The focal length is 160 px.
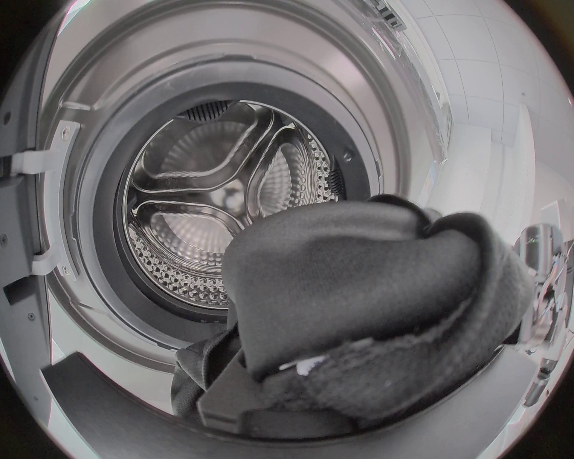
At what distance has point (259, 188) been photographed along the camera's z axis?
400mm

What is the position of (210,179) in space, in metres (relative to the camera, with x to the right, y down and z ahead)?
(-0.177, -0.115, 0.331)

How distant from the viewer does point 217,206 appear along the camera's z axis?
1.195ft

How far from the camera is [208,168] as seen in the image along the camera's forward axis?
0.327m

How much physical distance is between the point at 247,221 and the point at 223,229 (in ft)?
0.227

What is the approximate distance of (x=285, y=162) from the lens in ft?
1.383

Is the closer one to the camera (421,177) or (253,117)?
(421,177)

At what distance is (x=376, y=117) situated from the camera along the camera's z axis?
4.87 inches

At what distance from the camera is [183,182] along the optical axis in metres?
0.310

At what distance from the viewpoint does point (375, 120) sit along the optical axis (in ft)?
0.412

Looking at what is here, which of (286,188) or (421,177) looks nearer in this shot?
(421,177)

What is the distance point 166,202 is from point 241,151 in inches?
8.56

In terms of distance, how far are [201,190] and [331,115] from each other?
1.064 feet

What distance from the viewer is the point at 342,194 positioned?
8.34 inches

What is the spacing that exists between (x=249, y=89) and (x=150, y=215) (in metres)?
0.384

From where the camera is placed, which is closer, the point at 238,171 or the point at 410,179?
the point at 410,179

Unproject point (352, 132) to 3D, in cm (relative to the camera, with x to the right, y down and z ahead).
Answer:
(5.8, -8.5, 11.7)
